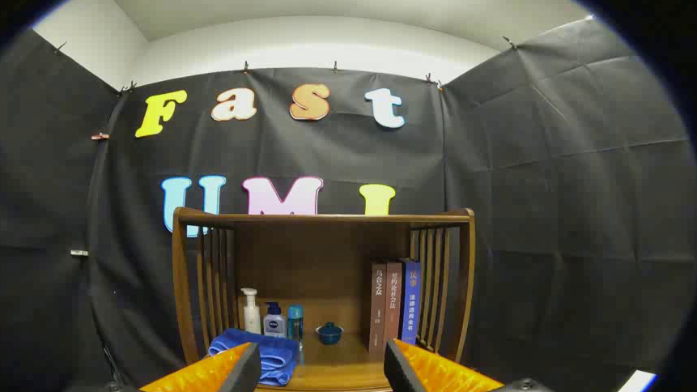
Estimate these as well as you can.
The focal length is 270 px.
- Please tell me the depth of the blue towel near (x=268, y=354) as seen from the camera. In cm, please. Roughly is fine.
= 43
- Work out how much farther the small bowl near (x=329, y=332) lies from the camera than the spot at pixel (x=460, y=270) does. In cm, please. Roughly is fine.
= 14
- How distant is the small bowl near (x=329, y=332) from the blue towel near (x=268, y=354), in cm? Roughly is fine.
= 22
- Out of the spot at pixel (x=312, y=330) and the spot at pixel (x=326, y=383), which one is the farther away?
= spot at pixel (x=312, y=330)
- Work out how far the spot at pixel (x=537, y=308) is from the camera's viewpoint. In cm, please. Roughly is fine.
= 70
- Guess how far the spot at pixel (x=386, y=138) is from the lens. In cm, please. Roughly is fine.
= 126
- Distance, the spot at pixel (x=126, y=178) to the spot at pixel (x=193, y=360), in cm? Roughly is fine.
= 109
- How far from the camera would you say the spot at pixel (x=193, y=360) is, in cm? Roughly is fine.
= 35
